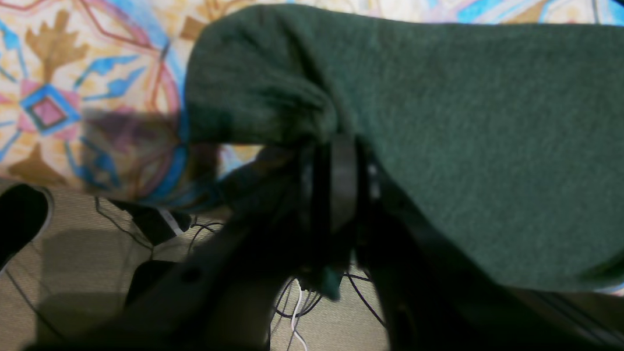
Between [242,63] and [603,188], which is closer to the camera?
[242,63]

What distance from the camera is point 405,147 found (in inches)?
4.77

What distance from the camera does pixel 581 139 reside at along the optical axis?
13.4 cm

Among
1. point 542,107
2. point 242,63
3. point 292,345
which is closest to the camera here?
point 242,63

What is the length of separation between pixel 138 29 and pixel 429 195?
0.121 m

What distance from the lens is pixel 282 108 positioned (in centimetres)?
10.9

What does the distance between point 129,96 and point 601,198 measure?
0.207 metres

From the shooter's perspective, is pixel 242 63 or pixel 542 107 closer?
pixel 242 63

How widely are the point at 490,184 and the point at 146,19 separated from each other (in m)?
0.145

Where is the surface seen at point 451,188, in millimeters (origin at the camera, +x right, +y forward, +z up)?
(58, 128, -6)

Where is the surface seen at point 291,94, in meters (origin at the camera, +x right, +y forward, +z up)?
(-0.007, 0.107, 0.027)

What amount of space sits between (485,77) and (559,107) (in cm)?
4.0

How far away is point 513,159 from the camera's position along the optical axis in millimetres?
130

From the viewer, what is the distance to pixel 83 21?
0.106 m

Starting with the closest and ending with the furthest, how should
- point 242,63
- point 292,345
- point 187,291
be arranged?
1. point 187,291
2. point 242,63
3. point 292,345

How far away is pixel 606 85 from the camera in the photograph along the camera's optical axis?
13.1cm

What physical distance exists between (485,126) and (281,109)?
8.3 centimetres

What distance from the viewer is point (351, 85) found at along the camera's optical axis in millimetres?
112

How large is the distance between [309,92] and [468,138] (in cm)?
6.8

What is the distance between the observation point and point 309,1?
0.114 meters

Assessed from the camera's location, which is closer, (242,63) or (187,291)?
(187,291)

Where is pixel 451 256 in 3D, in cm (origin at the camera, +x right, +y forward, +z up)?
(3.0, 6.6, -1.7)

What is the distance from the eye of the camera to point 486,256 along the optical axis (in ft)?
0.450
